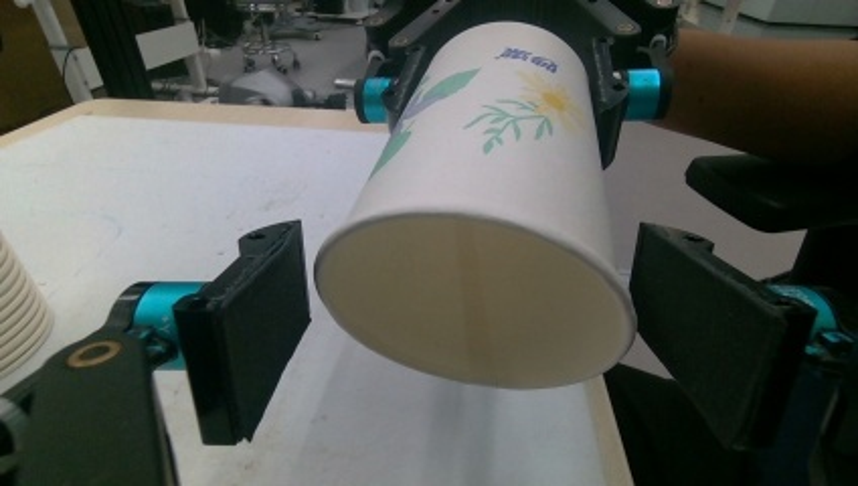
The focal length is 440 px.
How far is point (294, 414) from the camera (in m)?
0.197
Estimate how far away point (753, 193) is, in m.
0.286
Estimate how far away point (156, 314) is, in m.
0.079
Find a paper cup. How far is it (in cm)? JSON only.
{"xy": [468, 284], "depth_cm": 8.2}
